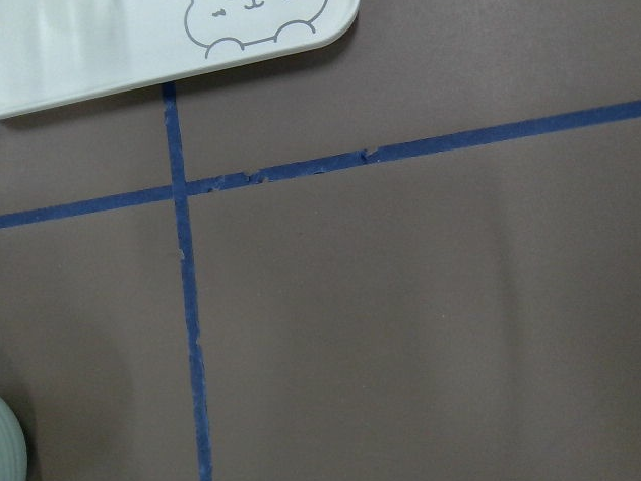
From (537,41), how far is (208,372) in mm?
298

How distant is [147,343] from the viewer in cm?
32.5

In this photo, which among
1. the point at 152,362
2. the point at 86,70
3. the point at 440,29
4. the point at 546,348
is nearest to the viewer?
the point at 546,348

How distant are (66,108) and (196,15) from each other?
11.9 cm

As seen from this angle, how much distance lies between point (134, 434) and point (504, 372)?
0.247m

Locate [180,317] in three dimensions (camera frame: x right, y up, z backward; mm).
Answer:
(-96, -53, -321)

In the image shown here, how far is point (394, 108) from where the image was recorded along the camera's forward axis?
0.302 meters

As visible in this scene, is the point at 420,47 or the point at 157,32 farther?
the point at 157,32

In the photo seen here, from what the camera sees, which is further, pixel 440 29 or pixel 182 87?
pixel 182 87

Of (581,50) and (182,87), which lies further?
(182,87)

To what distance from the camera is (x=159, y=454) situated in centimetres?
31.8

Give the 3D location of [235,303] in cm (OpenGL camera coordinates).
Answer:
(-5.7, -4.2, -31.4)

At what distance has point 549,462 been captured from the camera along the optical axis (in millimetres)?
272

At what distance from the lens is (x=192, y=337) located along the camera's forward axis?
12.55 inches

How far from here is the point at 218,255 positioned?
31.9 centimetres

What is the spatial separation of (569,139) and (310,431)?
0.240 m

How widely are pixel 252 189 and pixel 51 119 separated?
0.169 metres

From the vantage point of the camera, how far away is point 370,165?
303 mm

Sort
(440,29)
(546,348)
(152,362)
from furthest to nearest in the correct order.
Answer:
(152,362), (440,29), (546,348)

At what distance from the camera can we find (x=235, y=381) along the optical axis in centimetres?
31.1

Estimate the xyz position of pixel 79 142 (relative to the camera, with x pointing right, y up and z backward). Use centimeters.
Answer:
(-17.6, 7.2, -34.5)

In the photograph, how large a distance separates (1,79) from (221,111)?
7.21 inches

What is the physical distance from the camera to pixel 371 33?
30.8 cm
